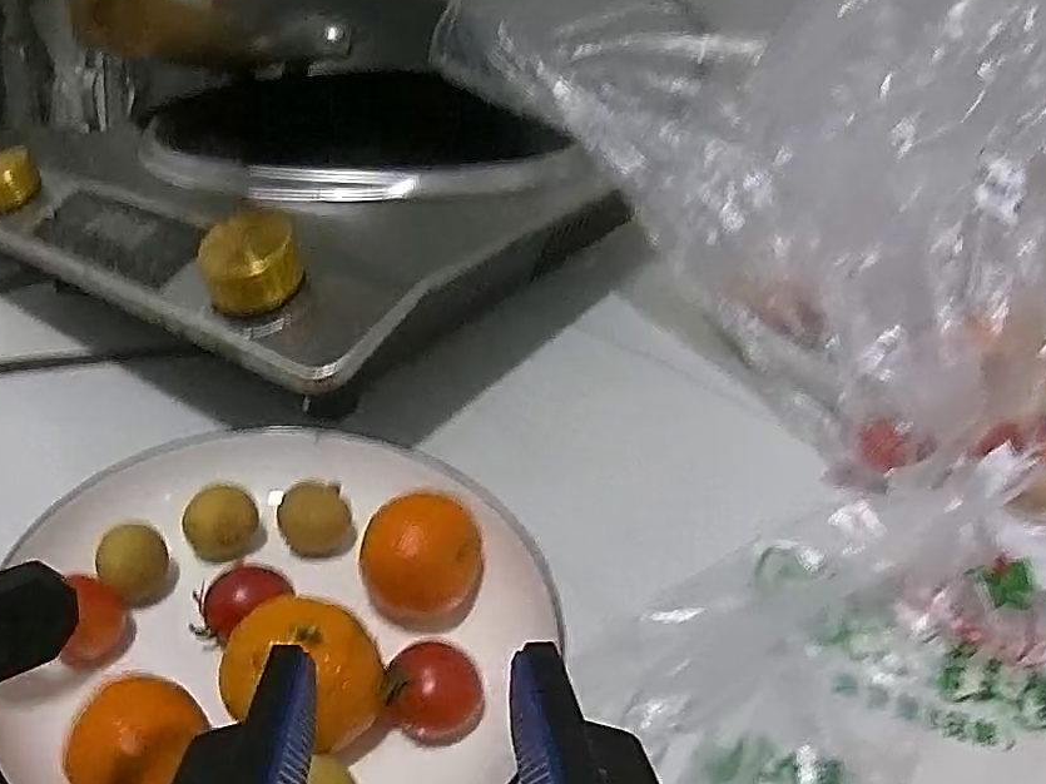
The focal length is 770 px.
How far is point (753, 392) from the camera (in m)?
0.38
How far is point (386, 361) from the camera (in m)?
0.35
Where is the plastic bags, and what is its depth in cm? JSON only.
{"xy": [987, 772], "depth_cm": 19.9}
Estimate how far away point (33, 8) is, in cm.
82.0
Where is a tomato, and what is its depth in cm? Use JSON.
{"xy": [436, 690], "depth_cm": 20.3}
